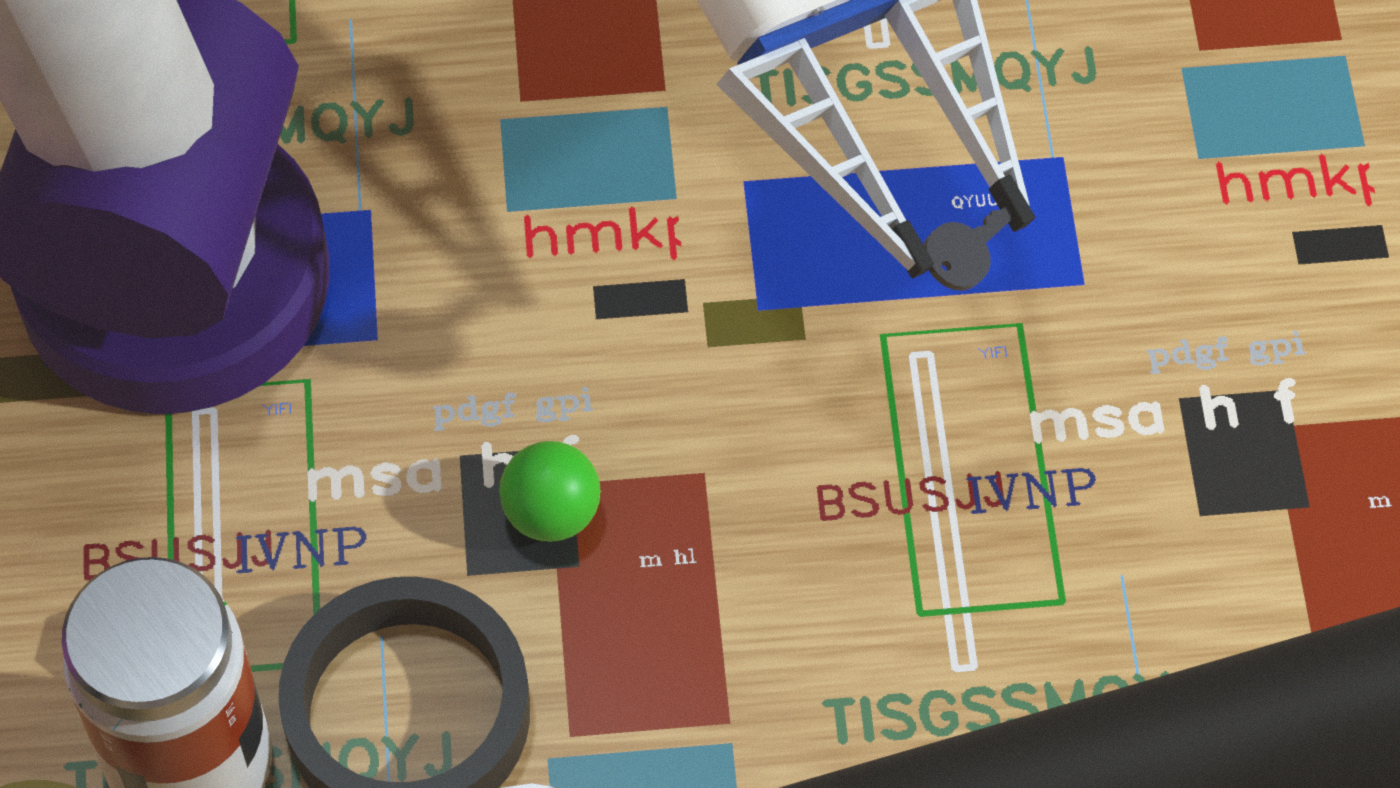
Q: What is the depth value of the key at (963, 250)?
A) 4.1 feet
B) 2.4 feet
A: A
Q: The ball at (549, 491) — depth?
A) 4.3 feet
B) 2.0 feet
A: A
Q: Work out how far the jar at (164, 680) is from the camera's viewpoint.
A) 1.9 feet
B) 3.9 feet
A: B
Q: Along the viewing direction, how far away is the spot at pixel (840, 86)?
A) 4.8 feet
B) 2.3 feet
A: A
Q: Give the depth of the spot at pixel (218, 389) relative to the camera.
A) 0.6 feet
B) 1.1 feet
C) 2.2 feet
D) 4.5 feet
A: D
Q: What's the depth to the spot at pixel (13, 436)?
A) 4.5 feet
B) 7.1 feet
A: A
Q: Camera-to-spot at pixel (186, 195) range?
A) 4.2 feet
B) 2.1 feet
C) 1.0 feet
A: A
